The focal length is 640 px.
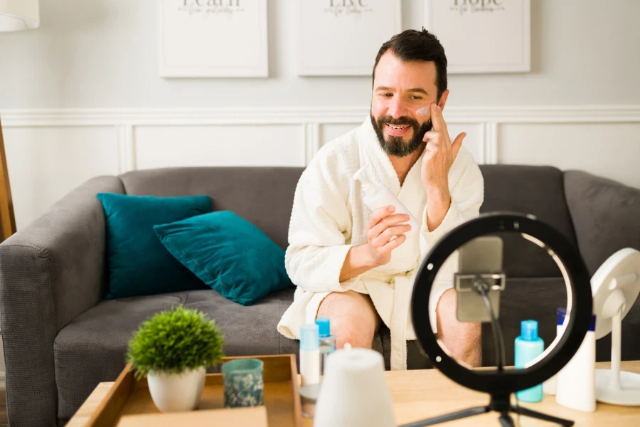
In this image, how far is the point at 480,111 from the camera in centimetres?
271

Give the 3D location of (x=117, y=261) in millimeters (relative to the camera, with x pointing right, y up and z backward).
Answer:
(-669, -159, -2111)

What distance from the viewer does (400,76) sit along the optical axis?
175cm

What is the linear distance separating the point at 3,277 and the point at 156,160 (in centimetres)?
110

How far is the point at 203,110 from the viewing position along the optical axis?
269cm

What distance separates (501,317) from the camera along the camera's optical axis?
1.03m

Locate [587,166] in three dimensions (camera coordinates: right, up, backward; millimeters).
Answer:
(1162, 205, -2771)

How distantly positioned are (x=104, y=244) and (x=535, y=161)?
5.88 feet

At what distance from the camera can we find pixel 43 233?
1.81 m

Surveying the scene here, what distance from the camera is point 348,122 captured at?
2707 mm

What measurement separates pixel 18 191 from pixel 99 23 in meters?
0.79

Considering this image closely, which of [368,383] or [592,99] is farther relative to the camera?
[592,99]

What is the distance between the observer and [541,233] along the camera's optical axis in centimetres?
89

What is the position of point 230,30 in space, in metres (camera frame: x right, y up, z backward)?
(-0.37, 0.76, -2.64)

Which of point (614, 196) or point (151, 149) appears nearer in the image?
point (614, 196)

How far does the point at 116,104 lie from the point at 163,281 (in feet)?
3.05

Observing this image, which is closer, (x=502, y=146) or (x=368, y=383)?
(x=368, y=383)

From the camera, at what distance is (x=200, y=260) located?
2062 millimetres

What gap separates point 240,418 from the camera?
966mm

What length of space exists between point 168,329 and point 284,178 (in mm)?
1472

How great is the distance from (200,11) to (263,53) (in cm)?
31

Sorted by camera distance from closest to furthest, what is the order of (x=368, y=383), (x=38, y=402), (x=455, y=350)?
(x=368, y=383) < (x=455, y=350) < (x=38, y=402)

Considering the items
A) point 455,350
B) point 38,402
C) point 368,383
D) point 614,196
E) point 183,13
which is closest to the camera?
point 368,383
